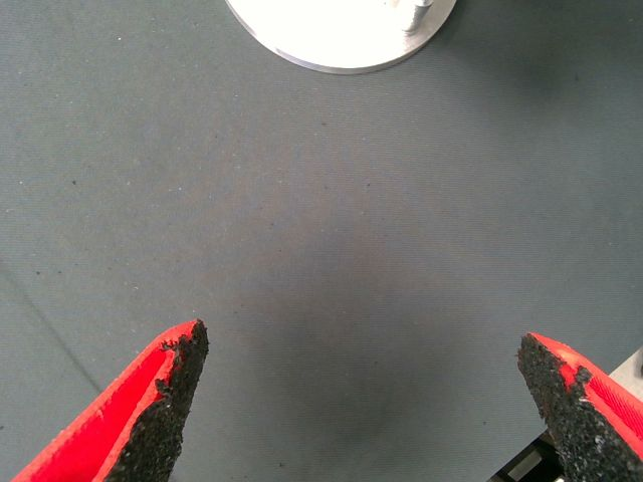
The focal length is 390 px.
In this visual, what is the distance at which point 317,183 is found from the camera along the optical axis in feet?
0.65

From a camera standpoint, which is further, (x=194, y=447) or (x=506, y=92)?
(x=506, y=92)

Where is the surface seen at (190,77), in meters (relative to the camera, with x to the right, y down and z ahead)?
(-0.068, -0.082, 0.191)

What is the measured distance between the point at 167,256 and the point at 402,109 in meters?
0.14

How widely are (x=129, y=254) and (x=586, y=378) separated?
184mm

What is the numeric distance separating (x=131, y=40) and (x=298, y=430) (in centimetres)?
20.9

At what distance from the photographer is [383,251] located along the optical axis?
0.668 ft

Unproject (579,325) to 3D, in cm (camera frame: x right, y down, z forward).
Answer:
(14.2, 4.6, 21.8)

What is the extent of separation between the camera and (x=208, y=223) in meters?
0.19

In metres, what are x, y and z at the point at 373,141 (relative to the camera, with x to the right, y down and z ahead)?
(0.024, -0.054, 0.203)

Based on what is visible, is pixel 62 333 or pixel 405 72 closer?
pixel 62 333

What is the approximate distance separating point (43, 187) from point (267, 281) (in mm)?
114

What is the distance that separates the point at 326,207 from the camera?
0.655ft

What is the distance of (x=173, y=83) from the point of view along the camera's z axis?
19.0cm

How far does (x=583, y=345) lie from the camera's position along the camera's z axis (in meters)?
0.22

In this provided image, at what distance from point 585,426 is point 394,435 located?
0.14m

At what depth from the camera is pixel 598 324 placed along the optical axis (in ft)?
0.72

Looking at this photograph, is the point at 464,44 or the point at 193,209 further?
the point at 464,44

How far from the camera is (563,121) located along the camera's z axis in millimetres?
218

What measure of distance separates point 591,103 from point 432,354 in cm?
16.8

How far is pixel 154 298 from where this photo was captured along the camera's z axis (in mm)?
187
